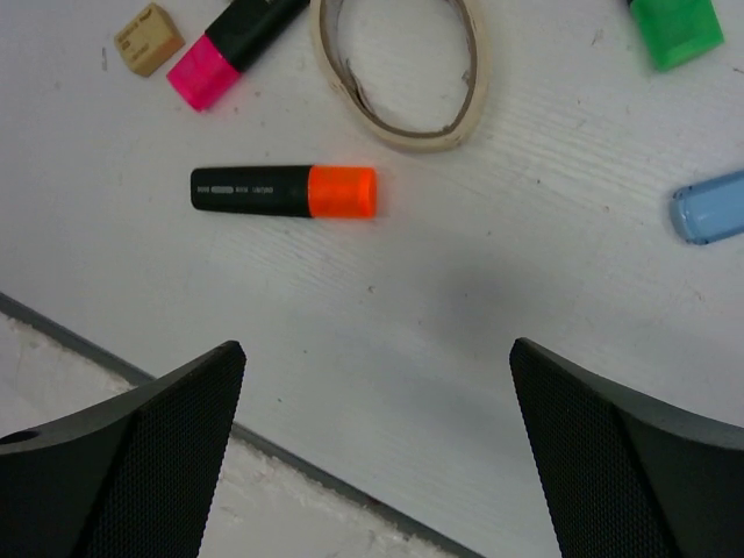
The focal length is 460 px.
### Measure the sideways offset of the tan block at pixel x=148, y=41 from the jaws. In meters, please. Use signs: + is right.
-0.125

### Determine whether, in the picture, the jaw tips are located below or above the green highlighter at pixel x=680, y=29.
Below

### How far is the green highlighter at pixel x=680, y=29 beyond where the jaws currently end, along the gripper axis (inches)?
4.6

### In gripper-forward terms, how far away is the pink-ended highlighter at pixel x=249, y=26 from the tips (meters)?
0.165

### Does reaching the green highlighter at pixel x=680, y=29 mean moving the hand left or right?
right

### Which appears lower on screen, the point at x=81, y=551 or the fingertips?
The point at x=81, y=551

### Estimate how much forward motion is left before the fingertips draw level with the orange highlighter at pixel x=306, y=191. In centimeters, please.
10.4

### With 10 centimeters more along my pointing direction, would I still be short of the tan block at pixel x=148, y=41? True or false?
True

